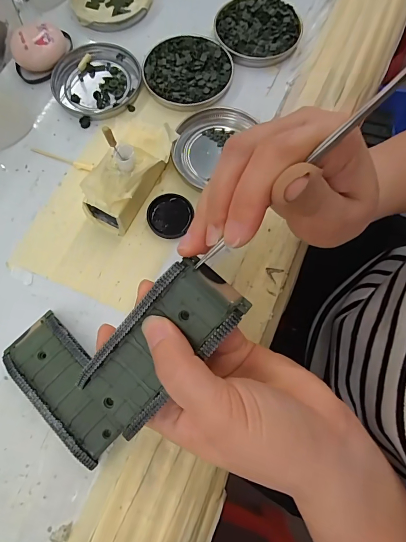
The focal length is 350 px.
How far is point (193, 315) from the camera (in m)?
0.17
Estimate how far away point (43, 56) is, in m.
0.30
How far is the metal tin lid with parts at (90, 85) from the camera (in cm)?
31.3
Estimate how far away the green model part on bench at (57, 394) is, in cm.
23.0
